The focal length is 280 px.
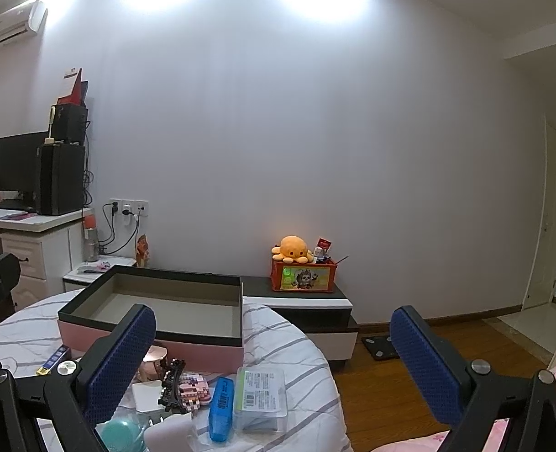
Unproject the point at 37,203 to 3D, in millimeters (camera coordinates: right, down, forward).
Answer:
(-1241, -122, 1056)

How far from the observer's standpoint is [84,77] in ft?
4.175

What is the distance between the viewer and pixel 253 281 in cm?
155.0

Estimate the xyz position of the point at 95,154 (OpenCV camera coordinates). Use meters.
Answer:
(-1.081, -0.426, 1.378)

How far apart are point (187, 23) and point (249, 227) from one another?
131.9 centimetres

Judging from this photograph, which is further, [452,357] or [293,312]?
[293,312]

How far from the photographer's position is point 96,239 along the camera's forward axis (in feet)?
4.526

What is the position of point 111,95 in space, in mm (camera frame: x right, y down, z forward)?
(-986, -779, 1330)

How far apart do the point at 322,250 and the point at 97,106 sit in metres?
1.622

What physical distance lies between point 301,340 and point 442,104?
1940mm

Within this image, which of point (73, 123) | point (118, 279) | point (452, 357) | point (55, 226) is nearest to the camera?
point (452, 357)

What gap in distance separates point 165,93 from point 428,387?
1685 millimetres

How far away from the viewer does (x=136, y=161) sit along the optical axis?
1.427 meters

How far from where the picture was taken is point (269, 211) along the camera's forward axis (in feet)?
5.209

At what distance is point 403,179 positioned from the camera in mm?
1670

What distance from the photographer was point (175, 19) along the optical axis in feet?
4.257

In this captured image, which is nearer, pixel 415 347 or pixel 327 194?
pixel 415 347

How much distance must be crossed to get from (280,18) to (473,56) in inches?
63.54

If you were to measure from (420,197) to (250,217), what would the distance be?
1121mm

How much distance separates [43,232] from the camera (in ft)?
3.105

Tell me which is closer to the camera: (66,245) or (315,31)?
(66,245)

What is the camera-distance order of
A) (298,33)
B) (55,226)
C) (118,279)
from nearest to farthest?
(118,279) → (55,226) → (298,33)

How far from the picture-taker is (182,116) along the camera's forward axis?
1.424 m
